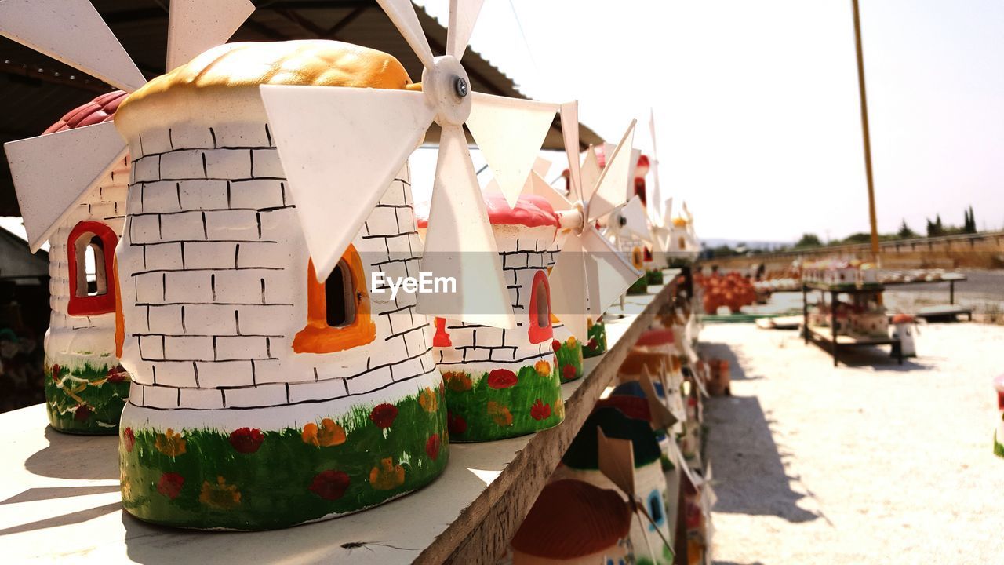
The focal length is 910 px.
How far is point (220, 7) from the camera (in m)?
1.047
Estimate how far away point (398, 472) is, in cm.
81.1
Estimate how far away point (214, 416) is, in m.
0.767
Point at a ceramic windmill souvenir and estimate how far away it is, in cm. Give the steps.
Location: (507, 356)
Opposite edges: (489, 439), (529, 195)
Size in pixels = √((529 − 489)² + (439 − 195)²) = 247 px
True size ≈ 27.0 cm
Distance = focal length × true size ÷ size in pixels = 910 × 27.0 ÷ 247 = 99.5 cm
